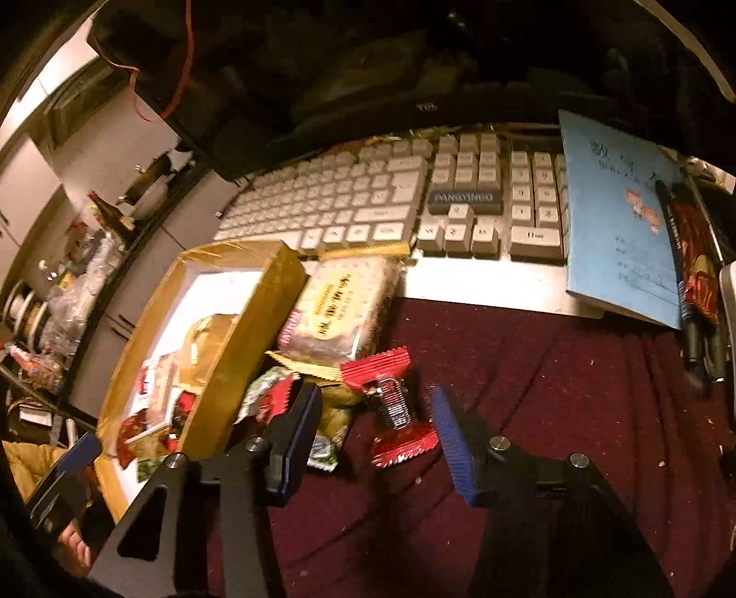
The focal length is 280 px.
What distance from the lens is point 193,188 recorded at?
2.831 feet

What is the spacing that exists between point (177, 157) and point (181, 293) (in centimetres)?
129.3

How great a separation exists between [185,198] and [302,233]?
97.3cm

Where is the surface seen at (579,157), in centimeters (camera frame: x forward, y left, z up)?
(13.4, -14.2, 11.0)

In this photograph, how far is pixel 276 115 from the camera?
0.821 ft

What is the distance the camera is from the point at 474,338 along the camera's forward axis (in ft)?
0.517

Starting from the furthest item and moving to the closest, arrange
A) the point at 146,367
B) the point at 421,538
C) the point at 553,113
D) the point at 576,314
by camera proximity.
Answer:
the point at 146,367 → the point at 553,113 → the point at 576,314 → the point at 421,538

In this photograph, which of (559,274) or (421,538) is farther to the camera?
(559,274)

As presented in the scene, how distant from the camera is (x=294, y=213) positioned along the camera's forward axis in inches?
10.32

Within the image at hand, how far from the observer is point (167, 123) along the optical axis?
266 mm

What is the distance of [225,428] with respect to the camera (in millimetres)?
173

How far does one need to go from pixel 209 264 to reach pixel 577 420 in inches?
15.31

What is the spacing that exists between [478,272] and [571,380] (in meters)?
0.091

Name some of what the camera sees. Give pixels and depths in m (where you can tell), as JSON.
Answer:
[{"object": "white keyboard", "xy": [368, 203], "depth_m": 0.222}, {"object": "red candy packet", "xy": [398, 410], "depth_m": 0.132}, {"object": "pen", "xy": [676, 258]}, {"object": "cracker pack", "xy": [341, 313], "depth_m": 0.178}, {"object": "blue booklet", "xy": [617, 221]}]

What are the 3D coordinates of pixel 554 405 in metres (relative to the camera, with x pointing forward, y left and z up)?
(0.120, -0.092, -0.046)

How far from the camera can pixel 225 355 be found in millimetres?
172

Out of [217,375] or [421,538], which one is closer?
[421,538]

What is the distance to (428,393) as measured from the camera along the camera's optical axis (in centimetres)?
15.1
